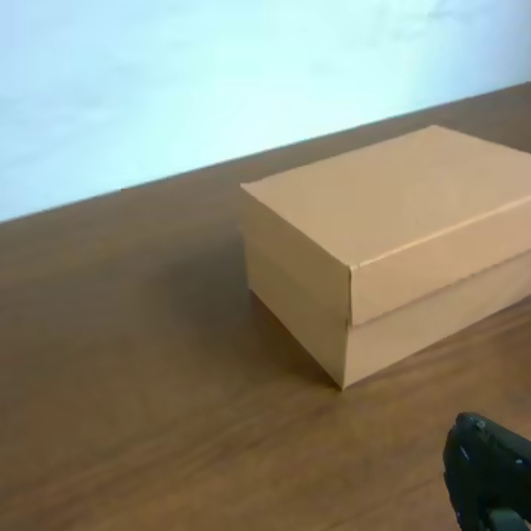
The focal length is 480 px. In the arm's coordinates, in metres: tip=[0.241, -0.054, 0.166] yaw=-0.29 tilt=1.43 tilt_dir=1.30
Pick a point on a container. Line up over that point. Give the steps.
Container: pixel (415, 242)
Going straight down, the gripper lands: below the image
Error right in the image: about 0.106 m
Error up in the image: about 0.176 m
Image right, in the arm's axes = (cos(yaw), sin(yaw)) = (cos(-0.29), sin(-0.29)) = (0.958, -0.286)
Image up, in the arm's axes = (-sin(yaw), cos(yaw)) = (0.286, 0.958)
Move = error right * image right + error up * image up = 0.106 * (0.958, -0.286) + 0.176 * (0.286, 0.958) = (0.152, 0.138) m
Goal = tip + move = (0.241, -0.054) + (0.152, 0.138) = (0.393, 0.084) m
Length of the move = sqrt(0.152^2 + 0.138^2) = 0.205 m
Lined up already (within 0.02 m)? 0.205 >= 0.02, so no
